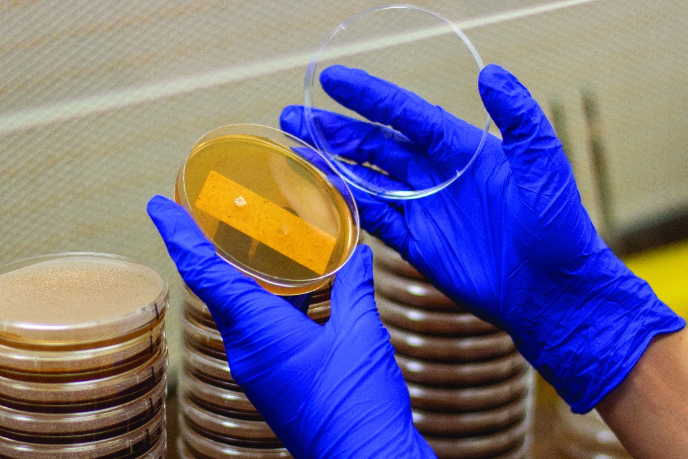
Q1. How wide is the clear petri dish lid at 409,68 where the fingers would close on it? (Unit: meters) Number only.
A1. 0.093

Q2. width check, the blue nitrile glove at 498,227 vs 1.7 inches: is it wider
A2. yes

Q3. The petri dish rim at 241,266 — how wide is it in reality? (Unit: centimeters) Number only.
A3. 8.4

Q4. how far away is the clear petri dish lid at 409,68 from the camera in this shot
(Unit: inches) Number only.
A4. 19.4

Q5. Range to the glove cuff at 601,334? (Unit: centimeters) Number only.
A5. 48.0

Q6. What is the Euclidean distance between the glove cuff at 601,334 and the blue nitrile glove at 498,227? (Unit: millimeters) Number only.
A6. 72

